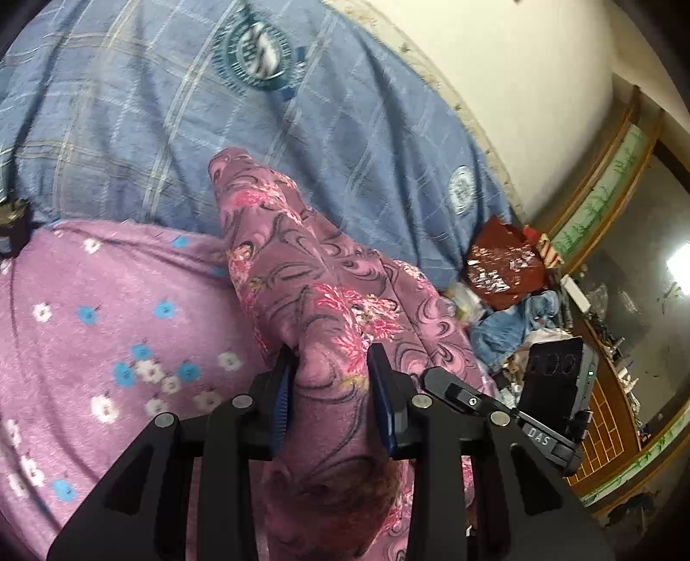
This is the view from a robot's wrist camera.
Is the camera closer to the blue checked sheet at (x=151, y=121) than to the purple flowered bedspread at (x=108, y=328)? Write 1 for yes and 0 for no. 0
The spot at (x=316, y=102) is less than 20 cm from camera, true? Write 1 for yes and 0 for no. 0
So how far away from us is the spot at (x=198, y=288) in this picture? around 27.8 cm
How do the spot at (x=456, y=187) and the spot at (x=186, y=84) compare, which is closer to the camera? the spot at (x=186, y=84)
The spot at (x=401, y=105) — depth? around 36.2 cm
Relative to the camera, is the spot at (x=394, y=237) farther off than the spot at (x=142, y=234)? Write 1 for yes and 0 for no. 1
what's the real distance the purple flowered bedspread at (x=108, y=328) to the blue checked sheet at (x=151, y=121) around 23.0 cm
